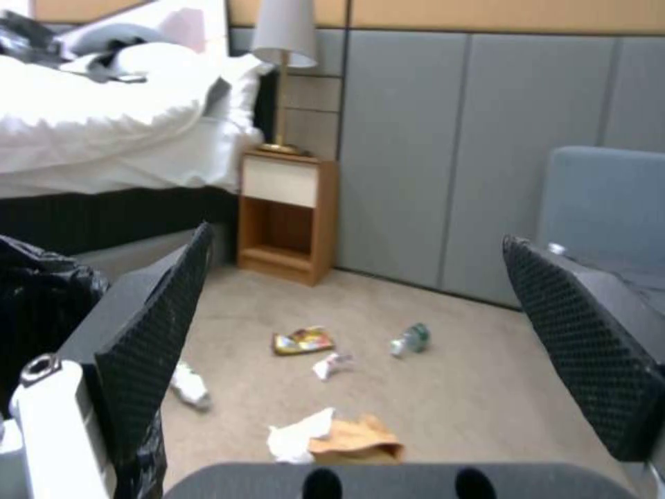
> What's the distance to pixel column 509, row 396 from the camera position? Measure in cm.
It's roughly 91.6cm from the lens.
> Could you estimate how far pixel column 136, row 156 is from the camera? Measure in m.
1.015m.
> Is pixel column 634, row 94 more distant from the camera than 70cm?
Yes
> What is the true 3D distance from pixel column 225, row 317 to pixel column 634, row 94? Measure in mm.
Estimated: 1712mm.
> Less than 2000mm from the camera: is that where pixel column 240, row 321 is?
Yes
